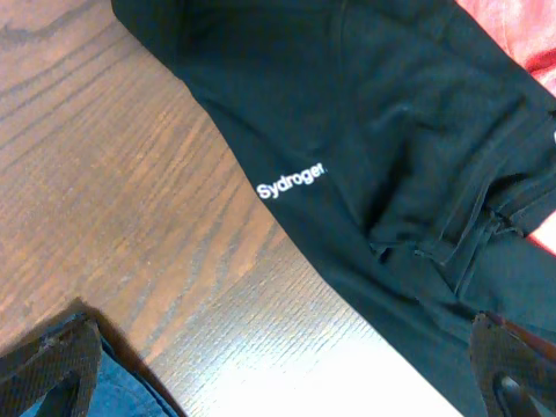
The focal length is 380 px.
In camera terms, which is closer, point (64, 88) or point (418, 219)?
point (418, 219)

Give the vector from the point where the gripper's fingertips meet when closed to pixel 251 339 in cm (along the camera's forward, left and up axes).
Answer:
(21.7, 2.2, -7.5)

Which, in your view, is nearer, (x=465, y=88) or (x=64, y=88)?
(x=465, y=88)

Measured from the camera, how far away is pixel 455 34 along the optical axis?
11.30 inches

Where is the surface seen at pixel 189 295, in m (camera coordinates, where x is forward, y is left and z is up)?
(0.312, 0.073, -0.072)

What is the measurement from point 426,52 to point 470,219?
135mm

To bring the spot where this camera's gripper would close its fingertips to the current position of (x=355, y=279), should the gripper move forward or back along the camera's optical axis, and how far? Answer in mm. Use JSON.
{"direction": "forward", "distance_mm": 209}

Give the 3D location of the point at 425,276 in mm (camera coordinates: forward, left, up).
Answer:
(294, -116, -53)

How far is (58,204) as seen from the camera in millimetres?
311

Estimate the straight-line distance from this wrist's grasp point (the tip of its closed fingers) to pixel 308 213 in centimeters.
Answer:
21.4

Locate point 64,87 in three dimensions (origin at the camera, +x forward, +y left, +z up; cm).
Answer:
(31.1, 17.7, 10.0)

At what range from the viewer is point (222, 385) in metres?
0.31

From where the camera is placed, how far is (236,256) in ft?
1.02

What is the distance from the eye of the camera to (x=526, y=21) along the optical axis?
0.983 ft

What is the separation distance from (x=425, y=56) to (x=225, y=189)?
0.19 m

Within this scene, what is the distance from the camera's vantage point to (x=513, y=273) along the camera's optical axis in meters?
0.29

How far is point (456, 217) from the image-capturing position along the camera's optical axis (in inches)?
11.37

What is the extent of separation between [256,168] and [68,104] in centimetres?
16.5

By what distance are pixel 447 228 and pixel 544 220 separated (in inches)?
3.49

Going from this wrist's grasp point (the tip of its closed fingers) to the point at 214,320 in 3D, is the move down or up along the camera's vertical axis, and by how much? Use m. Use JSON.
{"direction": "down", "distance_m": 0.058}

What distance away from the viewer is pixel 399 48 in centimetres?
29.2

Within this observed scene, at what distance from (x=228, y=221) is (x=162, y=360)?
12.8cm

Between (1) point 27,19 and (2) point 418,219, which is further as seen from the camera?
(1) point 27,19

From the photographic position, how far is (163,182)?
1.023 ft

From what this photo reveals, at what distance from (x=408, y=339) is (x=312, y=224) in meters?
0.12
